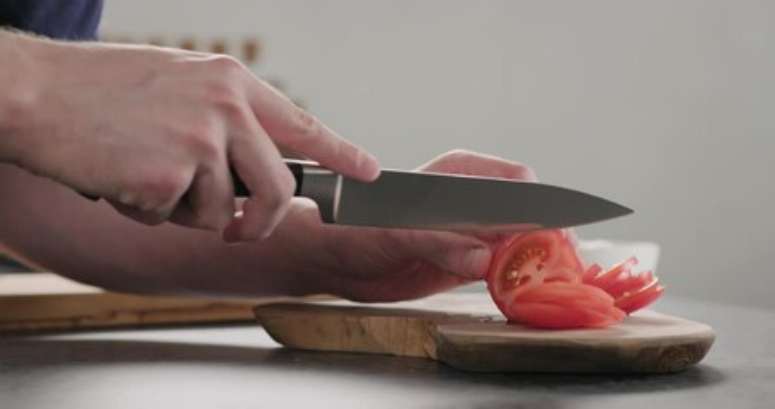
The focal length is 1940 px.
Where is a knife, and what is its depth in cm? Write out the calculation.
Pixel: (443, 201)
Edge pixels: (235, 188), (631, 212)
Size in pixels = √((631 − 235)² + (212 − 188)²) = 397 px
Actual size ≈ 20.4 cm
Depth = focal length × actual size / size in pixels = 1940 × 20.4 / 397 = 99.7 cm
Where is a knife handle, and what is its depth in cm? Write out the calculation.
Pixel: (307, 186)
Edge pixels: (79, 193), (338, 186)
Size in pixels = √((338 − 79)² + (193 − 186)²) = 259 px
Actual size ≈ 13.0 cm
Depth = focal length × actual size / size in pixels = 1940 × 13.0 / 259 = 97.4 cm
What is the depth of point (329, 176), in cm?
97.5
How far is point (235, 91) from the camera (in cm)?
91.6
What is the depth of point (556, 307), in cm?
97.2
